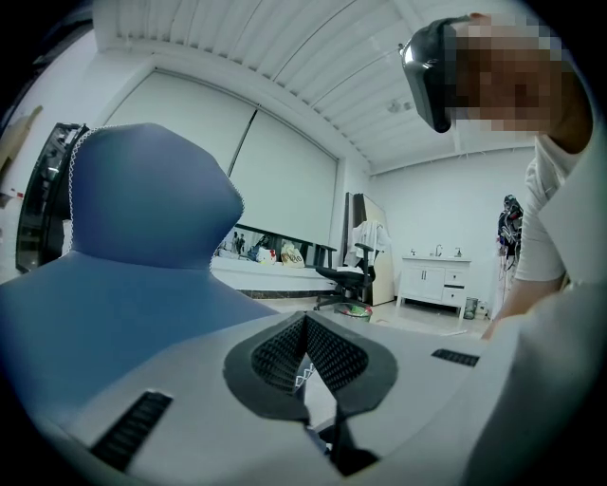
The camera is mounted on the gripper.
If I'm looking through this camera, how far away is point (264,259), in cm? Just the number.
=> 173.1
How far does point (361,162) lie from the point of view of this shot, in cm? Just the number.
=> 286.3
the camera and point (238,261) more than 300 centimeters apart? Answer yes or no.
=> no
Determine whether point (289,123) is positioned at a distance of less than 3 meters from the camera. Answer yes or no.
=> yes
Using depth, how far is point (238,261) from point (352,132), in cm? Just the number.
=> 291.0
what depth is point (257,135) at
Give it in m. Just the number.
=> 1.678
